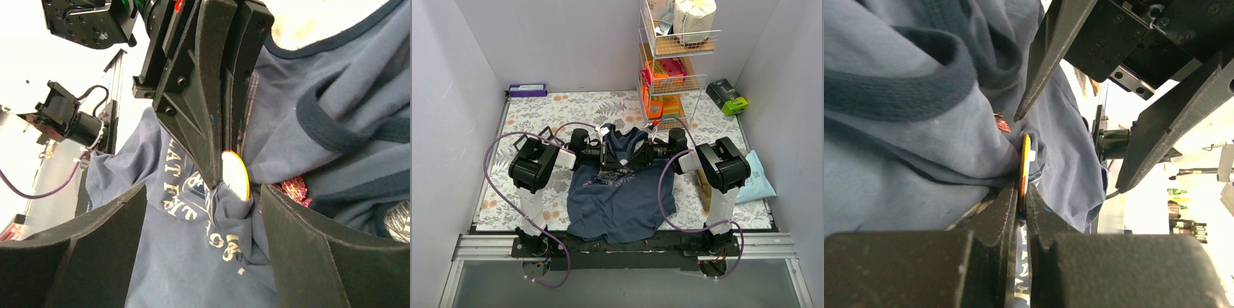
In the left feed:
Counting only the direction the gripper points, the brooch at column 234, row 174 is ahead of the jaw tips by 15 mm.
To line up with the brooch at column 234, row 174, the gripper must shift right.
